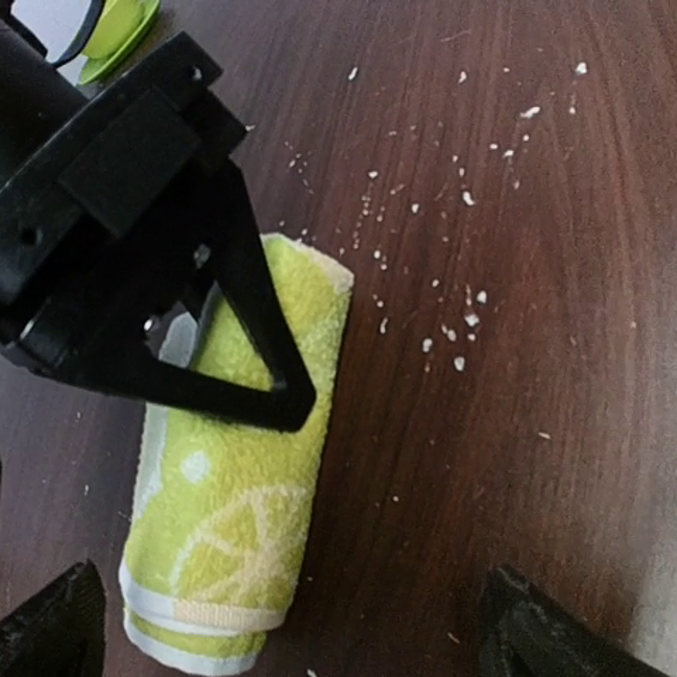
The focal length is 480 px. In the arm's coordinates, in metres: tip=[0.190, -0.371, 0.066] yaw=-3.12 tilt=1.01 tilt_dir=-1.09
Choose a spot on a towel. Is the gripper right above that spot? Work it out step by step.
Towel: pixel (224, 490)
Spot straight below the gripper: (389, 584)
Error right in the image ~ -0.026 m
Error up in the image ~ 0.027 m
Image right, in the arm's axes = (cos(yaw), sin(yaw)) = (cos(-3.12), sin(-3.12)) = (-1.000, -0.022)
Image up, in the arm's axes = (-sin(yaw), cos(yaw)) = (0.022, -1.000)
Move = error right * image right + error up * image up = -0.026 * (-1.000, -0.022) + 0.027 * (0.022, -1.000) = (0.027, -0.026) m
Target = tip + move = (0.190, -0.371) + (0.027, -0.026) = (0.217, -0.397) m
Length of the move = sqrt(0.027**2 + (-0.026)**2) = 0.037 m
Lined up (within 0.02 m)? 0.037 >= 0.02, so no
